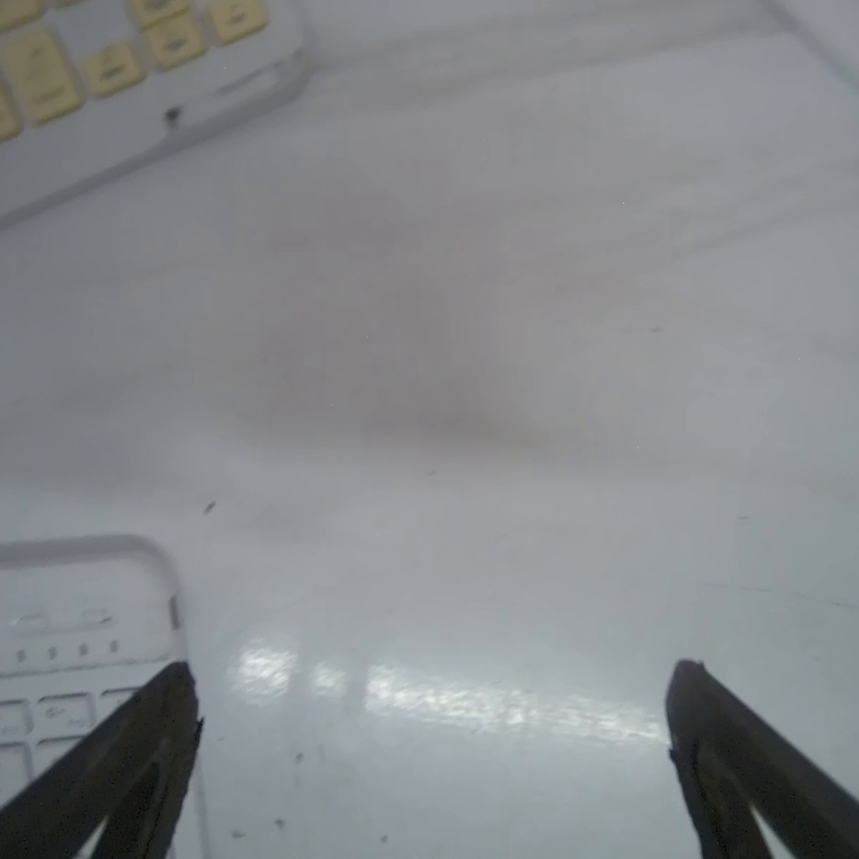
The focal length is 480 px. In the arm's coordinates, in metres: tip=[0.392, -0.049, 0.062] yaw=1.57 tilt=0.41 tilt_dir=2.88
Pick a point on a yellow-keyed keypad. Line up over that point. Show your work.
Yellow-keyed keypad: pixel (114, 69)
Where the gripper would land: (417, 583)
Error right in the picture ~ -0.077 m
Error up in the picture ~ 0.133 m
Picture right, in the arm's axes = (cos(yaw), sin(yaw)) = (cos(1.57), sin(1.57)) = (0.001, 1.000)
Picture up, in the arm's axes = (-sin(yaw), cos(yaw)) = (-1.000, 0.001)
Move = error right * picture right + error up * picture up = -0.077 * (0.001, 1.000) + 0.133 * (-1.000, 0.001) = (-0.133, -0.077) m
Goal = tip + move = (0.392, -0.049) + (-0.133, -0.077) = (0.259, -0.126) m
Length of the move = sqrt((-0.133)**2 + (-0.077)**2) = 0.154 m
Lined up already (within 0.02 m)? 0.154 >= 0.02, so no
